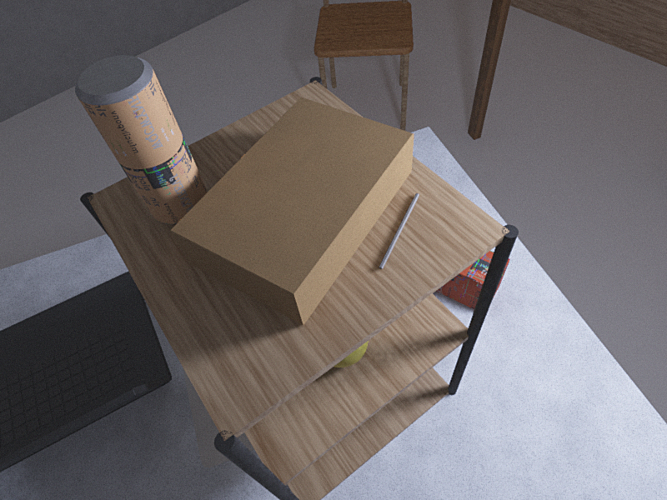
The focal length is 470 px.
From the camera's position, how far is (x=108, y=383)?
730 millimetres

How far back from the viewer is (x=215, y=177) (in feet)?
1.444

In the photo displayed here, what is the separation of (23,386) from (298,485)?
0.469m

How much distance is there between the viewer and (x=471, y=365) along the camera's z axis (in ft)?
2.333

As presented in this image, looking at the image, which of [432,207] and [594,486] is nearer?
[432,207]

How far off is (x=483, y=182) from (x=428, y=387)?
5.357ft

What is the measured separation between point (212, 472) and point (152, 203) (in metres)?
0.442

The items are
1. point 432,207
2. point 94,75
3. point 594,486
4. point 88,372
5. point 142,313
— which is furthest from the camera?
point 142,313

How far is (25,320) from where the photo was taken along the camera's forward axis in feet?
2.666

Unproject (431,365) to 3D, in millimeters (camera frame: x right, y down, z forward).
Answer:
(108, 127, 512)

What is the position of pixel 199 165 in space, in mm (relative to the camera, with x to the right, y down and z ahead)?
(-130, -82, 452)

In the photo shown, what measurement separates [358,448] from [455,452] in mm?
134

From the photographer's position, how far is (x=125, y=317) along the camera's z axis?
0.798 meters

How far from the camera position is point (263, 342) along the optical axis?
337 millimetres

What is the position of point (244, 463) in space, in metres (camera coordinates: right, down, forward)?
(-0.063, 0.152, 0.331)

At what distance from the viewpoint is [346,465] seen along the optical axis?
63.6 cm

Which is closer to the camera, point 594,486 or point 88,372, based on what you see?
point 594,486

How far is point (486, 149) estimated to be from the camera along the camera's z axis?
7.416 ft

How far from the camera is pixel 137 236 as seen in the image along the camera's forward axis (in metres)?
0.407

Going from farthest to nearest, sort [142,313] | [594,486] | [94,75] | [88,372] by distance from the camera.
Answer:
1. [142,313]
2. [88,372]
3. [594,486]
4. [94,75]

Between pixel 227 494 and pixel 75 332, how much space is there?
0.383 m

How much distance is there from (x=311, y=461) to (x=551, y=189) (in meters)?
1.958

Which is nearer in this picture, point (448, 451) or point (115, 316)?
point (448, 451)
